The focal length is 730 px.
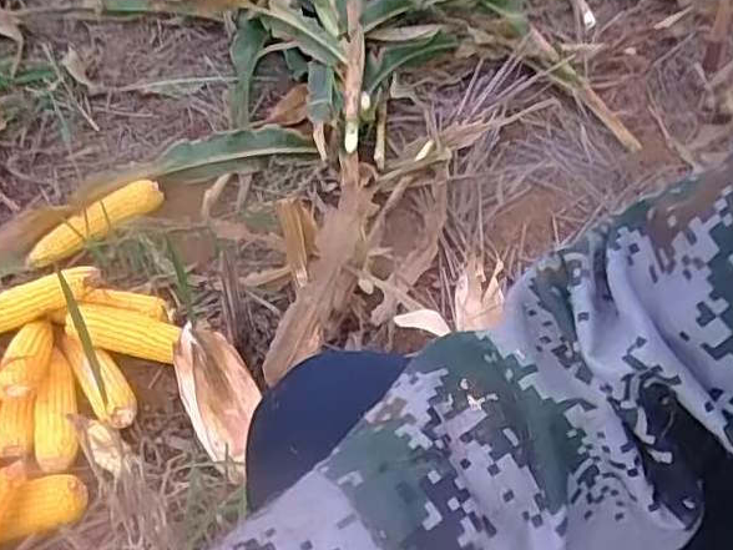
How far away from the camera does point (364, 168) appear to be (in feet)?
3.91

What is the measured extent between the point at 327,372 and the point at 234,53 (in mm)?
1167

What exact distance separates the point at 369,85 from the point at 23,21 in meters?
1.06

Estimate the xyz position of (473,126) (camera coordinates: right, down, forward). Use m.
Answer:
(0.181, -0.251, 1.246)

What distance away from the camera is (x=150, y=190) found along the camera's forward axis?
3.969ft

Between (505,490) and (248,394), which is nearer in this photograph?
(505,490)

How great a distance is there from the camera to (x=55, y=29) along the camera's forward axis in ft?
6.09

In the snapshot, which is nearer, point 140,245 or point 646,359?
point 646,359

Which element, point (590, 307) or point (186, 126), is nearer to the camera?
point (590, 307)

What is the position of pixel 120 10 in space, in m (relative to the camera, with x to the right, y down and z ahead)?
(-0.622, -0.667, 1.854)

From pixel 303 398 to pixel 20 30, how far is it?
67.83 inches

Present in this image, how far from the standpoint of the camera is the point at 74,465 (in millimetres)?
906

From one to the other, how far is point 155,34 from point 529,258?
3.669ft

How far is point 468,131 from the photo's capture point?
1.24 meters

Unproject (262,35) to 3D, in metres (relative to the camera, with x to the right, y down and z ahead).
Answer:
(-0.212, -0.486, 1.492)

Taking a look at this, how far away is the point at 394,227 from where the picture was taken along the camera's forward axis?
1.15m

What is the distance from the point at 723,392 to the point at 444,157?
86.2 centimetres

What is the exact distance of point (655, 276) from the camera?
324 mm

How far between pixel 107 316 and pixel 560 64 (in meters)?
0.90

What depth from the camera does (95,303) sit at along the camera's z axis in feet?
3.42

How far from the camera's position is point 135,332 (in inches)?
39.62

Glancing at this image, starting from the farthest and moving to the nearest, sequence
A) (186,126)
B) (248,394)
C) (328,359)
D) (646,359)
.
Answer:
(186,126), (248,394), (328,359), (646,359)

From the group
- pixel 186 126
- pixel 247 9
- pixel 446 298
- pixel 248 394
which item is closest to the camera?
pixel 248 394
